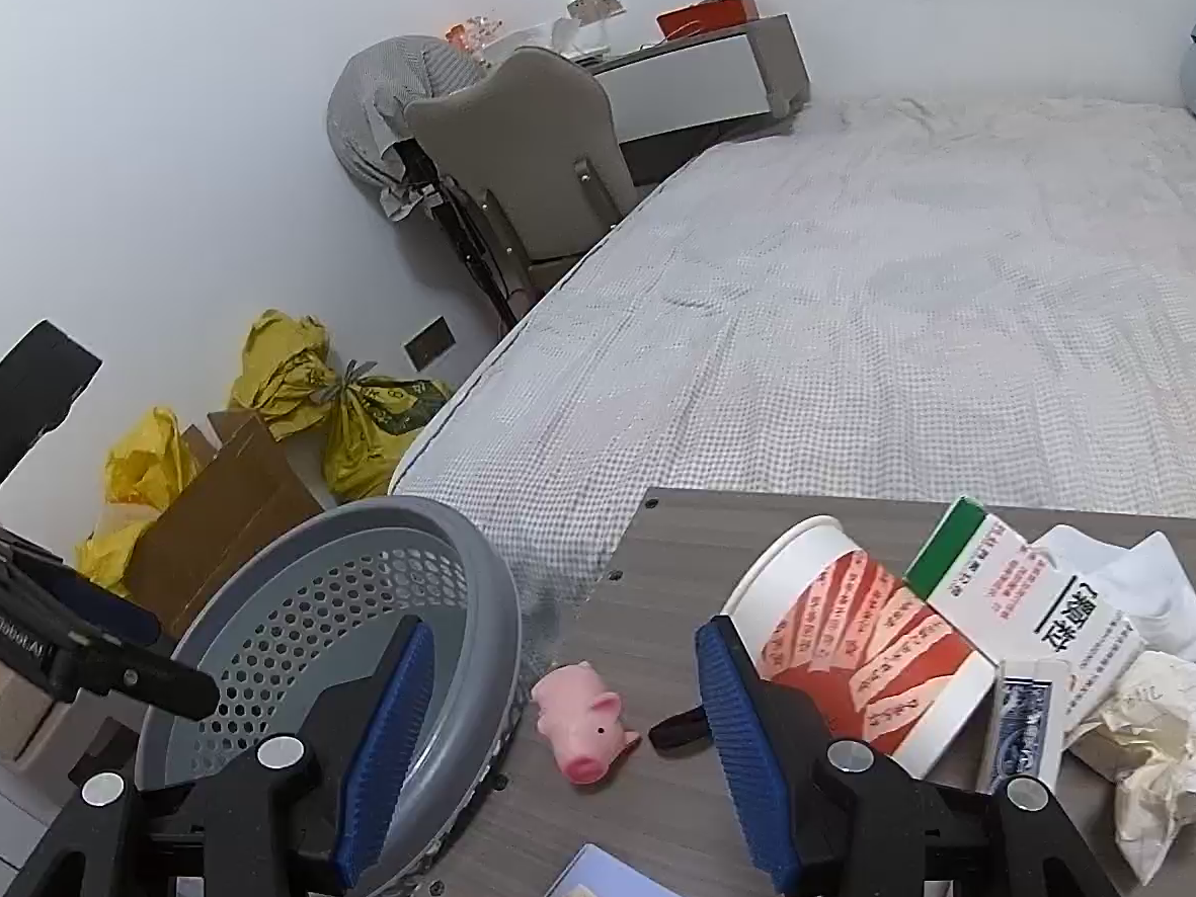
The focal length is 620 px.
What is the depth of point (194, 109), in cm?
105.3
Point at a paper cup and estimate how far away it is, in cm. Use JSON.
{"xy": [857, 652], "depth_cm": 15.9}
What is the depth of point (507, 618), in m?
0.273
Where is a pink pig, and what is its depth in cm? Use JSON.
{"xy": [583, 718], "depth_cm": 21.5}
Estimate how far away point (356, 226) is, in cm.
147.0
